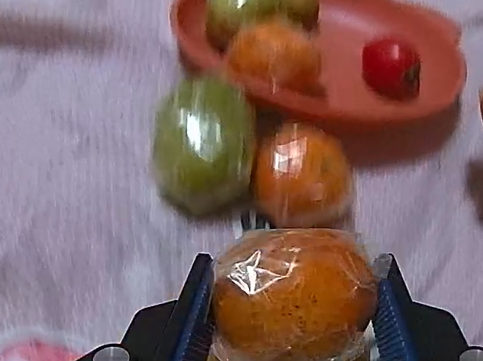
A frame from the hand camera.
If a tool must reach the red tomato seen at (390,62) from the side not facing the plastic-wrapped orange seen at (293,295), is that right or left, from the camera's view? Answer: right
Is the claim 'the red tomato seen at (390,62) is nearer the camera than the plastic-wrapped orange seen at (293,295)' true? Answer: no
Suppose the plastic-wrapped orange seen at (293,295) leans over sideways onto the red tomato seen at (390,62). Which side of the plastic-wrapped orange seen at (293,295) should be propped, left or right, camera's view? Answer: right
